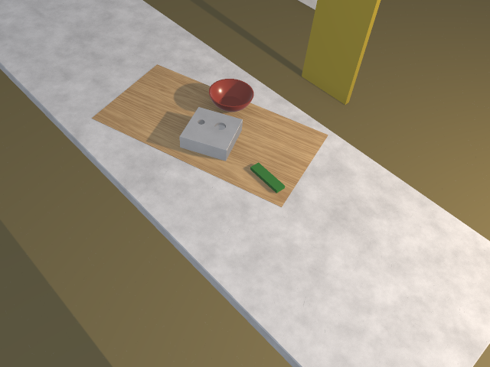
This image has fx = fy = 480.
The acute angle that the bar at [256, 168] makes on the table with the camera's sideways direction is 49 deg.
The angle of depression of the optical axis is 48 deg.
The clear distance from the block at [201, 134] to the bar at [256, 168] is 0.061 m.
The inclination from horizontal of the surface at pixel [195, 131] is 0 deg.
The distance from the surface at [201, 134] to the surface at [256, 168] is 0.152 m.
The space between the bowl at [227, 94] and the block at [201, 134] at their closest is 0.024 m.
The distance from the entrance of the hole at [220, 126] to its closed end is 0.007 m.
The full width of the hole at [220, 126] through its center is 0.027 m.
